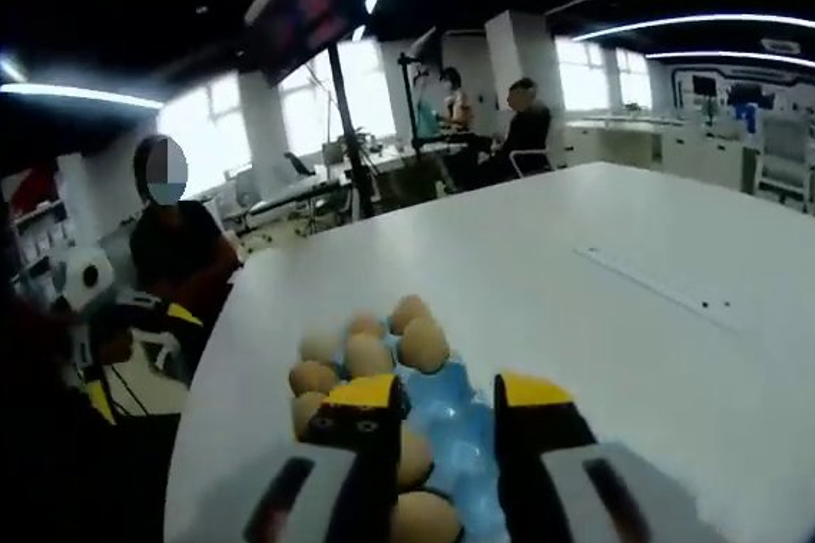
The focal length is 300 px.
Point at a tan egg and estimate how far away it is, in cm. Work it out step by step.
Position in the image: (423, 346)
Opposite edges: (402, 334), (448, 355)
Size in pixels = sqrt((448 - 402)**2 + (355 - 334)**2) = 51 px
True size ~ 4.1 cm
Distance = focal length * true size / size in pixels = 300 * 4.1 / 51 = 24.1 cm
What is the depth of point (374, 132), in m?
4.37
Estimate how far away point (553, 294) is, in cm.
34.7
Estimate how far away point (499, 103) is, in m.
4.49
